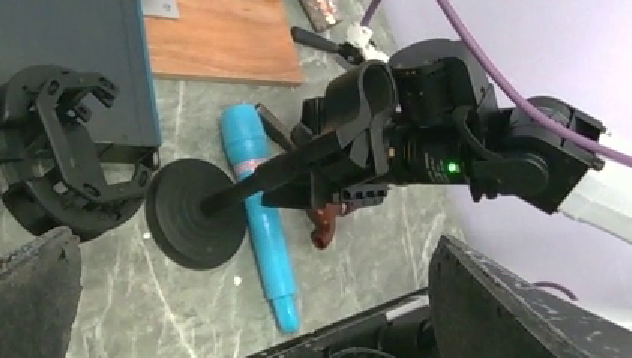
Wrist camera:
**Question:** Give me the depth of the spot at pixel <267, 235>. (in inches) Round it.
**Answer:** around 26 inches

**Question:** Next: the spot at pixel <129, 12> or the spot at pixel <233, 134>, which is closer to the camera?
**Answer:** the spot at pixel <129, 12>

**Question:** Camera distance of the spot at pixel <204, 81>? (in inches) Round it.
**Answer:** around 28 inches

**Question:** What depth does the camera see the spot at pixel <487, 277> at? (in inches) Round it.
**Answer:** around 4 inches

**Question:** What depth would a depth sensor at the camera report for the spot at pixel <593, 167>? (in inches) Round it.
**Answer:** around 19 inches

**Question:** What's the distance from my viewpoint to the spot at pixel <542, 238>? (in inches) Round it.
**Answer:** around 36 inches

